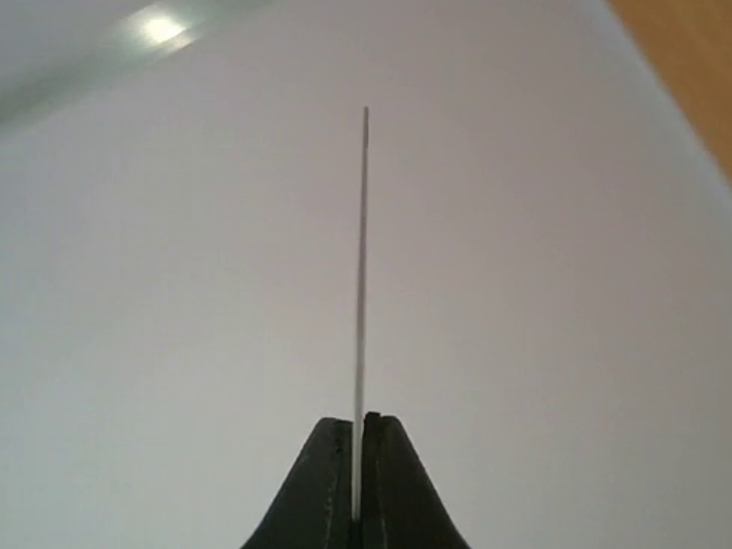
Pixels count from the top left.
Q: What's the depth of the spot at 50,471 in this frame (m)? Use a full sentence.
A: From the viewpoint of this photo, the spot at 50,471 is 0.696 meters away.
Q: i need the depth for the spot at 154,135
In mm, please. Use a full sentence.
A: The z-distance from the camera to the spot at 154,135 is 791 millimeters.
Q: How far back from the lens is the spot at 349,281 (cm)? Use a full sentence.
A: The spot at 349,281 is at a depth of 66.8 centimeters.
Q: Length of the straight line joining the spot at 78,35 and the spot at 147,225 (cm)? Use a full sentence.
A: Taking depth into account, the spot at 78,35 and the spot at 147,225 are 31.8 centimeters apart.
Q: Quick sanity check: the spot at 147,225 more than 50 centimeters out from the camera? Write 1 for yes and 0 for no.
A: 1
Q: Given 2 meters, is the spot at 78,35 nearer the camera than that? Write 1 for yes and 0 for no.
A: 1
